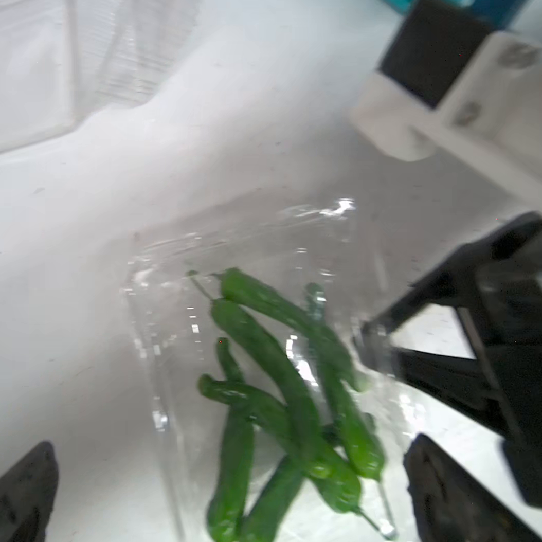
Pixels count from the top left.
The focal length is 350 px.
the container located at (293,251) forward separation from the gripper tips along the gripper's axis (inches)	6.9
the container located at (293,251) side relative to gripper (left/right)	right
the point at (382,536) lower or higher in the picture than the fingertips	lower
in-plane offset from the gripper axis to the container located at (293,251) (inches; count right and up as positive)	2.1, -1.0
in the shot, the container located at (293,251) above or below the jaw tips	above
